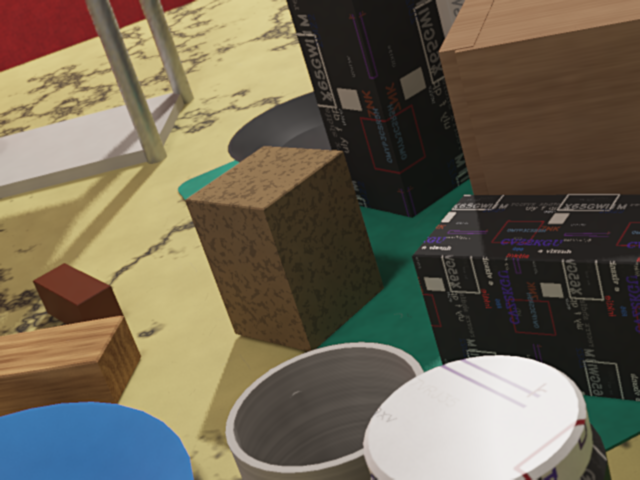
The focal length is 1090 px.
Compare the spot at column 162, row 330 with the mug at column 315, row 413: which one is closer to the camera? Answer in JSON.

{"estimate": "mug at column 315, row 413"}

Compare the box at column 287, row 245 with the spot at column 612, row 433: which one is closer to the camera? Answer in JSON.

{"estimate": "spot at column 612, row 433"}

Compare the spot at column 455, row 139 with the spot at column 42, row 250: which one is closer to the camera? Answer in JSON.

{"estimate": "spot at column 455, row 139"}

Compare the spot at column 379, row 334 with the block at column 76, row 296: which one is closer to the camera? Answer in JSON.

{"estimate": "spot at column 379, row 334"}

